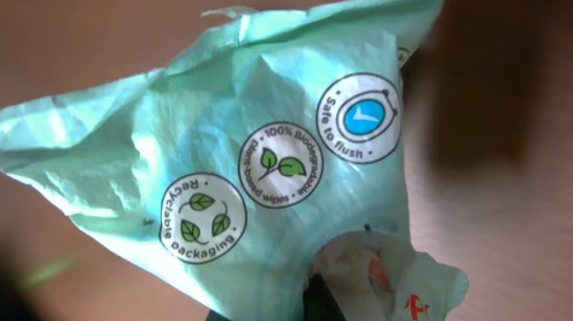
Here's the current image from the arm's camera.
Measure the straight-line distance from point 526,222 to point 513,170. [millimeters] -> 20 mm
What's the as-the-crow-flies distance from point 420,64 to point 278,270? [millimeters] -> 100 mm
Looking at this photo, what's the depth of point 397,18? [millimeters] -> 108 mm
How far is point 528,191 from point 476,220? [millimeters] -> 21 mm
